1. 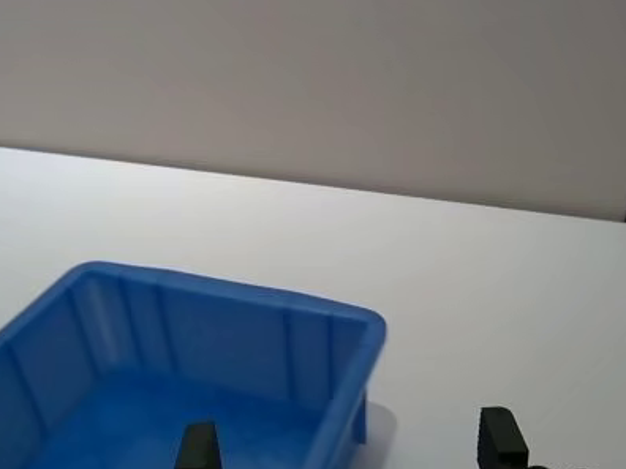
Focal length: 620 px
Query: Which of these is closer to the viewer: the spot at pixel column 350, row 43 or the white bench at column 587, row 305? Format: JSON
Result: {"estimate": "white bench at column 587, row 305"}
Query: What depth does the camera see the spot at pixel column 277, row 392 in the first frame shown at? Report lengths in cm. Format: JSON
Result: {"estimate_cm": 35.0}
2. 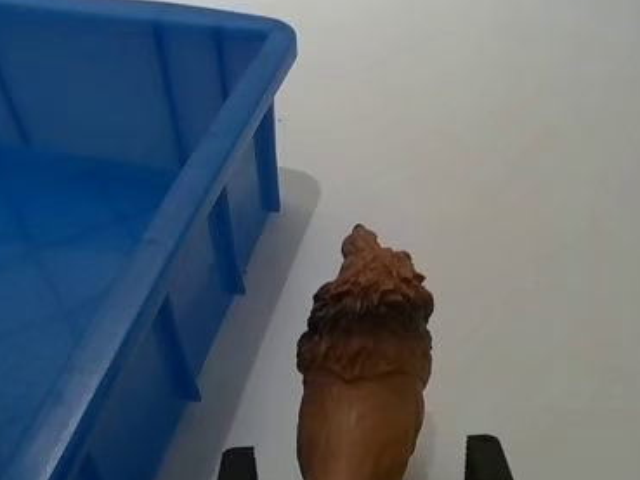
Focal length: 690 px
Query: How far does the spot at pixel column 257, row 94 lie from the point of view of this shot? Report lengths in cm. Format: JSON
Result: {"estimate_cm": 22.2}
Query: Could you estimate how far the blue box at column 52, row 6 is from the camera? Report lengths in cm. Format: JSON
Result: {"estimate_cm": 27.0}
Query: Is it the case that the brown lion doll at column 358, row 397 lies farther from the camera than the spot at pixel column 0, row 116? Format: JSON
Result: {"estimate": false}
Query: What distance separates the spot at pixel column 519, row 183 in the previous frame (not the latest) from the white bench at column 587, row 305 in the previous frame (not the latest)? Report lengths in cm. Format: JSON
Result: {"estimate_cm": 14.3}
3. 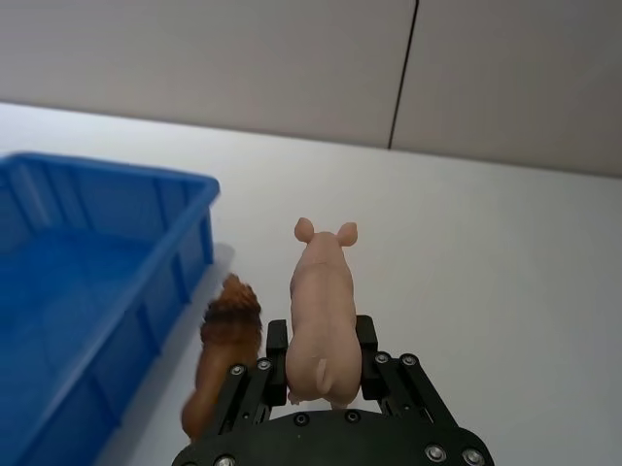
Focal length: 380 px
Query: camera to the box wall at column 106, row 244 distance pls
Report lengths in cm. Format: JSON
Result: {"estimate_cm": 34.2}
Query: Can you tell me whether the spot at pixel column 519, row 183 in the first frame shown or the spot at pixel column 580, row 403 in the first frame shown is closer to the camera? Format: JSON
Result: {"estimate": "spot at pixel column 580, row 403 in the first frame shown"}
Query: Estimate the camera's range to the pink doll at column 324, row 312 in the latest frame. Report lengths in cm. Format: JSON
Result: {"estimate_cm": 15.5}
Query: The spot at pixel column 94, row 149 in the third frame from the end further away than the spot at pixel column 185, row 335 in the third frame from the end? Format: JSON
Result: {"estimate": true}
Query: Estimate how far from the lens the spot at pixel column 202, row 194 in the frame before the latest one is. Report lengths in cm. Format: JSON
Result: {"estimate_cm": 18.8}
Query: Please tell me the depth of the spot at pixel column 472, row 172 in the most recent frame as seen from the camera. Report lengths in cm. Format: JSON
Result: {"estimate_cm": 49.8}
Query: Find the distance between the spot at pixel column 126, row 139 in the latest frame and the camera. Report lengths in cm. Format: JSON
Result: {"estimate_cm": 51.8}
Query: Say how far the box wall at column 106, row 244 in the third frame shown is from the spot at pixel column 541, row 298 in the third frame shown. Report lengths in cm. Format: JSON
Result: {"estimate_cm": 38.6}
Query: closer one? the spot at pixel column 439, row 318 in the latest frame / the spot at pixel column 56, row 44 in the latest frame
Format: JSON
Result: {"estimate": "spot at pixel column 439, row 318 in the latest frame"}
